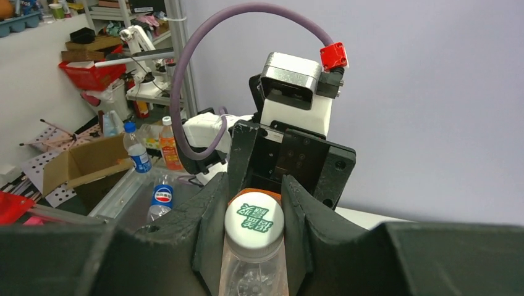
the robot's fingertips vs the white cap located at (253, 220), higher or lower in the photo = higher
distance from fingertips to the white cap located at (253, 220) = 1.2 inches
